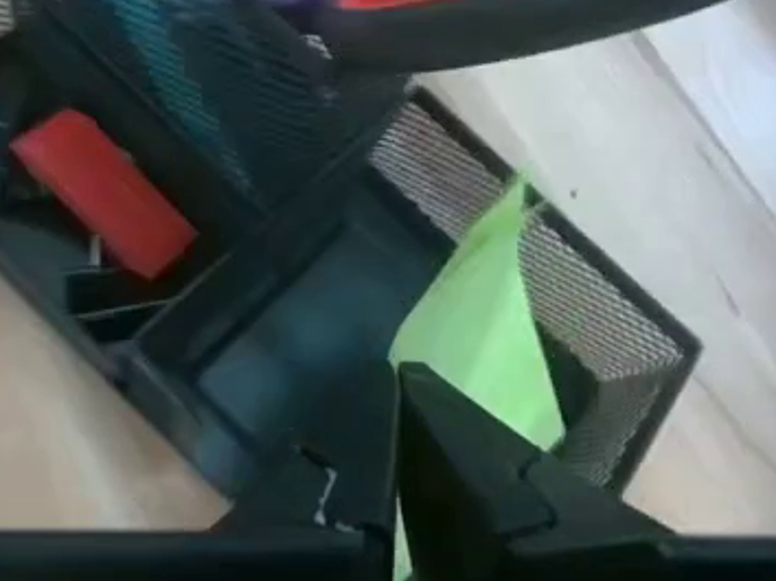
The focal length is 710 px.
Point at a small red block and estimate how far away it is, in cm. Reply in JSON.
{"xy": [73, 158], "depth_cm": 19.0}
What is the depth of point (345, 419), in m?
0.083
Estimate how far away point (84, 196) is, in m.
0.188
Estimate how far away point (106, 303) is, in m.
0.186
